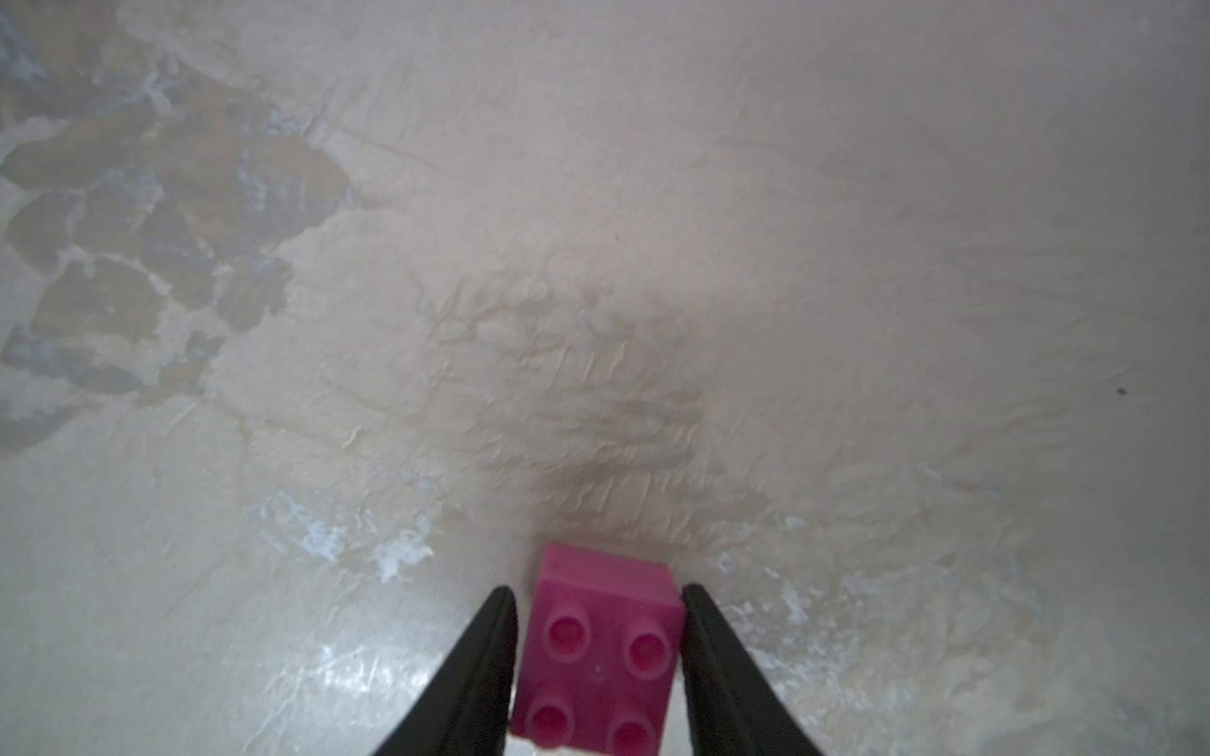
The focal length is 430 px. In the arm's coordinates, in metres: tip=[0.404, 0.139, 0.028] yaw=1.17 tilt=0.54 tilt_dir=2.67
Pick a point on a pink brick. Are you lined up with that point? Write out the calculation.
Pink brick: at (599, 654)
Spot straight below the gripper: (600, 617)
Offset right in the image: about 0.000 m
Offset up in the image: about -0.002 m
Image right, in the arm's axes = (cos(yaw), sin(yaw)) = (cos(1.17), sin(1.17)) = (0.390, 0.921)
Image up, in the arm's axes = (-sin(yaw), cos(yaw)) = (-0.921, 0.390)
Move = offset right * image right + offset up * image up = 0.000 * (0.390, 0.921) + (-0.002) * (-0.921, 0.390) = (0.002, -0.001) m
Target = tip + move = (0.404, 0.139) + (0.002, -0.001) = (0.406, 0.138) m
Length of the move = sqrt(0.002^2 + (-0.001)^2) = 0.002 m
Lined up (within 0.02 m)? 0.002 < 0.02, so yes
